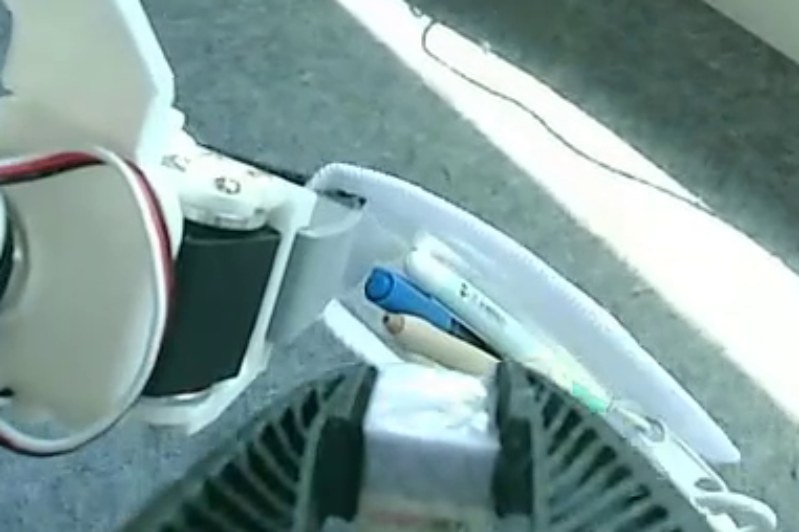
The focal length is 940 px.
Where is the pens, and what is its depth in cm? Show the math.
Position in the image: (424, 306)
Endpoints: (367, 276), (477, 345)
Size in pixels = sqrt((477 - 367)^2 + (345 - 276)^2) = 130 px
Real size: about 4.2 cm
Distance from the camera = focal length * real size / size in pixels = 940 * 4.2 / 130 = 30.4 cm
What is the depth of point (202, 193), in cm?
15.7
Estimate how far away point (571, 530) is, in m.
0.092
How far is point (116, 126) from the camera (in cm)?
15.1
